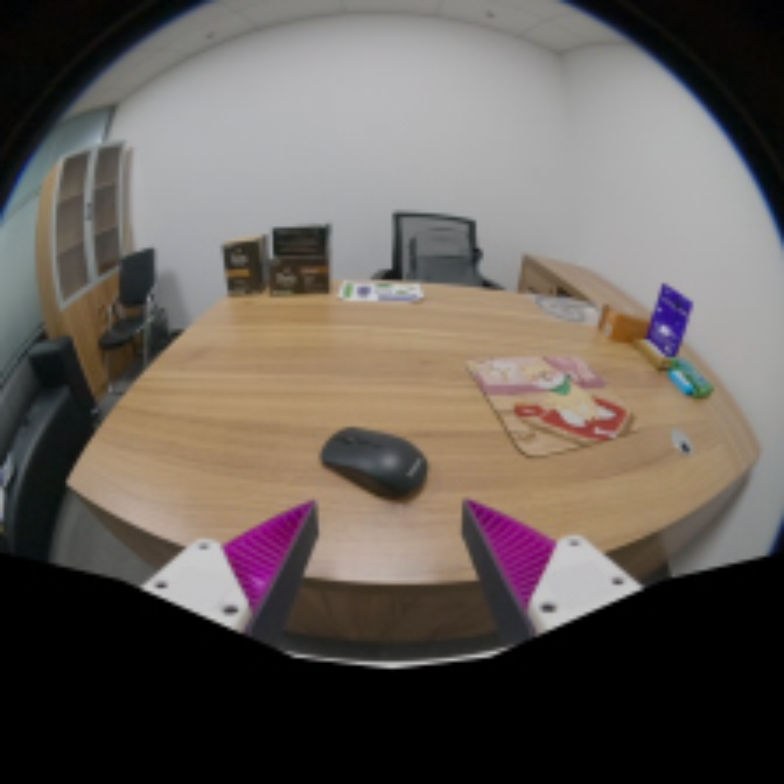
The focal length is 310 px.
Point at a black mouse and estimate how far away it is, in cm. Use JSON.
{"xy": [383, 463], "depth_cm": 27.9}
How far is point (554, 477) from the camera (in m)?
0.301
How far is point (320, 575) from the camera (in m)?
0.211
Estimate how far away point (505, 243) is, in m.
1.717
